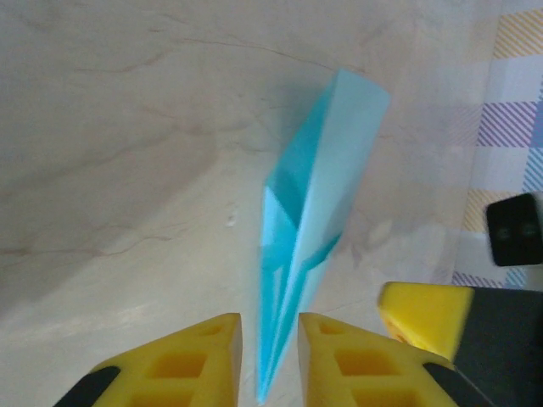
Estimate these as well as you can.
Q1. Is the separation between pixel (484,181) and the camera under 30 cm?
A1. no

Q2. How far is pixel (319,309) from where the picture was taken (cm)?
A2. 25.4 cm

Q3. Let me check the distance from pixel (478,240) to pixel (319,309). (in cm)
A3. 56.0 cm

